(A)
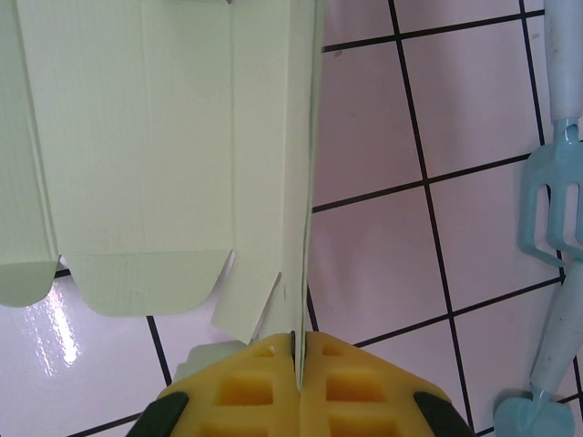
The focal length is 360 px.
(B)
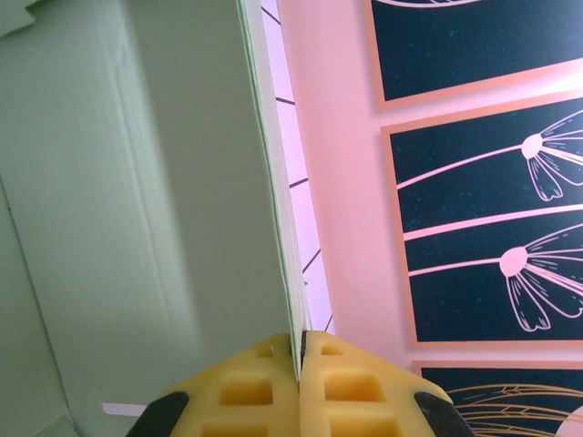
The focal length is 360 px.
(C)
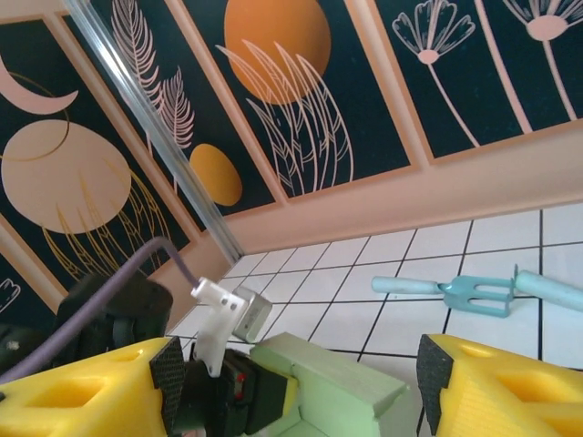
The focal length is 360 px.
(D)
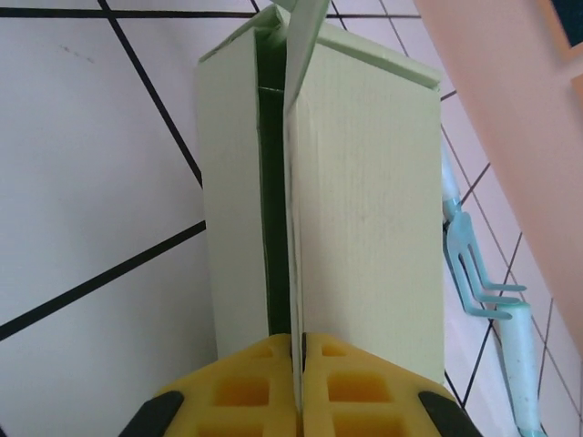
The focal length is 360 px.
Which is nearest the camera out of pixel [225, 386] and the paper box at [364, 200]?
Pixel [225, 386] is closest.

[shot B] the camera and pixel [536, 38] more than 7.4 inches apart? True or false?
True.

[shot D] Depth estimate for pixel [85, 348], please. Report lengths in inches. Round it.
That's 5 inches.

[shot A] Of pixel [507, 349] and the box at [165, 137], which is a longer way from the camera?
Pixel [507, 349] is more distant.

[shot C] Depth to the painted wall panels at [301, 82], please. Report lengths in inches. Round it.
27 inches from the camera.

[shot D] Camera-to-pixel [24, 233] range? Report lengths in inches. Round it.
It's roughly 4 inches from the lens.

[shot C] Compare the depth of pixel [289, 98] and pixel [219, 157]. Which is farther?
Pixel [219, 157] is the more distant one.

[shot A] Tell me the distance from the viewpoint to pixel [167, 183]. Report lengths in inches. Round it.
The depth is 8 inches.

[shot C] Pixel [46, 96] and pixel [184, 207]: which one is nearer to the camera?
Pretty sure it's pixel [46, 96].

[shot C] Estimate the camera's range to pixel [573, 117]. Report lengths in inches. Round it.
It's 20 inches away.

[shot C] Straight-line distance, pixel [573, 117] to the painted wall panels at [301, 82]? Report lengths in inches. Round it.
Looks like 17 inches.

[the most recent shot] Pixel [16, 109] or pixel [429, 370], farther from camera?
That's pixel [429, 370].

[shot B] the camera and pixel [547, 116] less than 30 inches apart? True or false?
True.

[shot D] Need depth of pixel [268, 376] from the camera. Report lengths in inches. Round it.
Around 3 inches.

